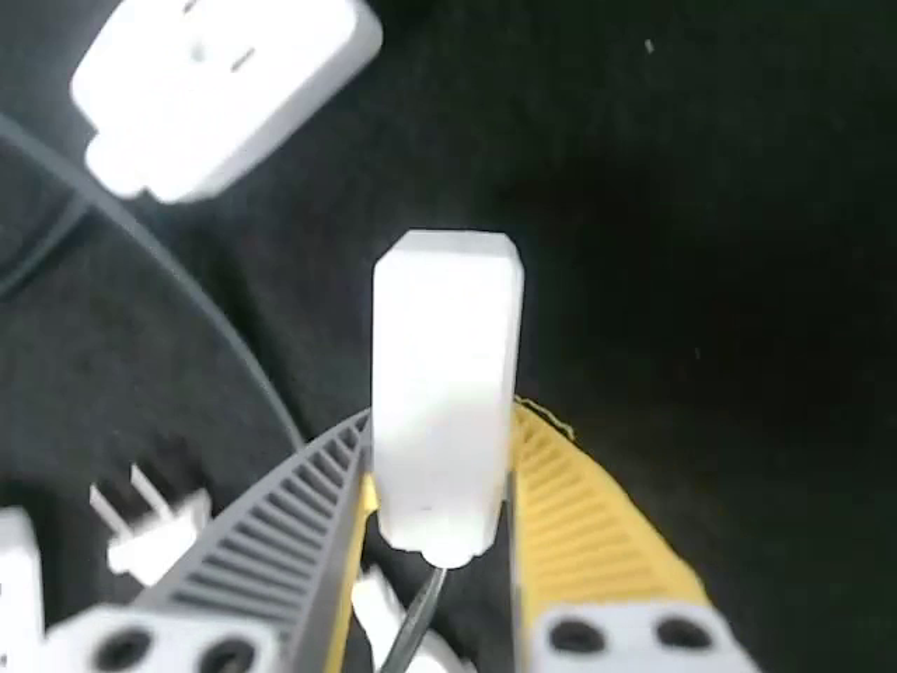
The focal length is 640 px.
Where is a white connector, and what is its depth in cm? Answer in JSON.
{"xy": [444, 338], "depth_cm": 9.6}
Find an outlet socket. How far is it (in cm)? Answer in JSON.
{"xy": [224, 77], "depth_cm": 10.8}
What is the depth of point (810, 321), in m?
0.12
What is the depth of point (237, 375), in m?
0.14
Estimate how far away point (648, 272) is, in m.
0.13
